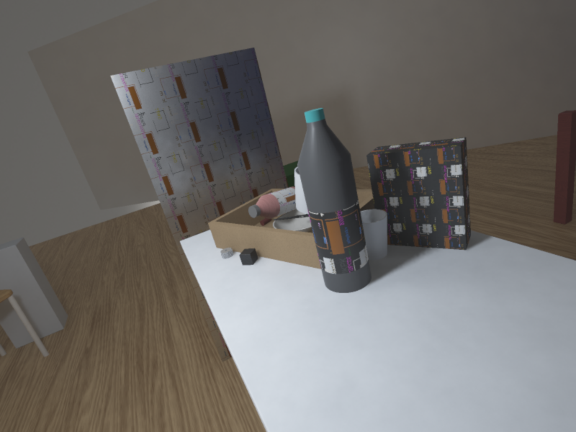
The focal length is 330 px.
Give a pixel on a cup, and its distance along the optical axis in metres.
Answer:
[375, 232], 0.637 metres

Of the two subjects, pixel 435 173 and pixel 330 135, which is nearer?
pixel 330 135

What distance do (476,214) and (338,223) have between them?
2.243 metres

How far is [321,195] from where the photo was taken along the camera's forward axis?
1.729ft

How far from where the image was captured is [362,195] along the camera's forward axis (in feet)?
2.761

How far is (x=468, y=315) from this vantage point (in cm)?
47.1

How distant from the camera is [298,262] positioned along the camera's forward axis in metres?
0.720

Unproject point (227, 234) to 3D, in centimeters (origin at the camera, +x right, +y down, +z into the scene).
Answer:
(-15.6, 4.7, 85.5)

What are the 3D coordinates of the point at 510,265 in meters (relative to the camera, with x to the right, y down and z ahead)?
(0.368, 0.082, 0.552)

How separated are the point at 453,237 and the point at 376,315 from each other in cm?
23.3

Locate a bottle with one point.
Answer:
(333,207)

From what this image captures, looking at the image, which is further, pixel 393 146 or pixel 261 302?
pixel 393 146

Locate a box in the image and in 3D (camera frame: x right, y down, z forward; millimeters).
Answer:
[423,192], at (252, -44, 621)

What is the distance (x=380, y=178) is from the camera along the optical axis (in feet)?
2.153

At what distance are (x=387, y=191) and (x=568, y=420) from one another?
16.75 inches

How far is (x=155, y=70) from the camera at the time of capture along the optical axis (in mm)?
1213

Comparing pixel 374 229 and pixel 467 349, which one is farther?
pixel 374 229

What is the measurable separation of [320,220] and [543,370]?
0.335 metres

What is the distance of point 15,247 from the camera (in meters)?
2.036

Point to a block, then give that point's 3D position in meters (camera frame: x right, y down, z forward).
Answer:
[248,256], at (-0.090, 0.093, 0.764)

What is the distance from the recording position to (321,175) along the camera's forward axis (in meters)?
0.513
